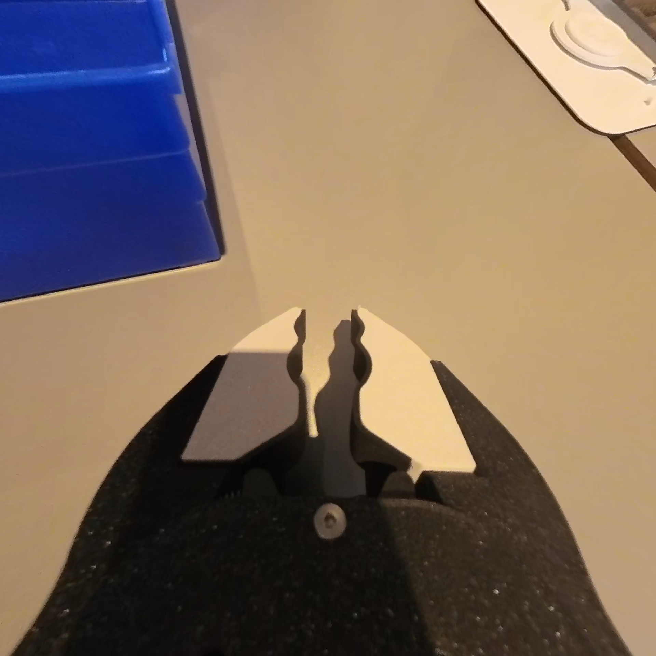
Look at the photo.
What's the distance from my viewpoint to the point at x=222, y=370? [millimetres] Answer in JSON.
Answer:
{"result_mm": 86}
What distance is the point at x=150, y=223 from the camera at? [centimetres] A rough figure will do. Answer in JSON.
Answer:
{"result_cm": 13}
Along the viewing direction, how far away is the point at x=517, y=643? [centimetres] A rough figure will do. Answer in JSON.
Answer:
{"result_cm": 4}
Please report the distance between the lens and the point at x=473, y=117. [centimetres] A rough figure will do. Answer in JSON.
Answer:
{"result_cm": 23}
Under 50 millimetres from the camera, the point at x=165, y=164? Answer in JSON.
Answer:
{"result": false}
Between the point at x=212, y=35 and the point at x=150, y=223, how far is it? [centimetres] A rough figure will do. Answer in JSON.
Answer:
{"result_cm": 23}
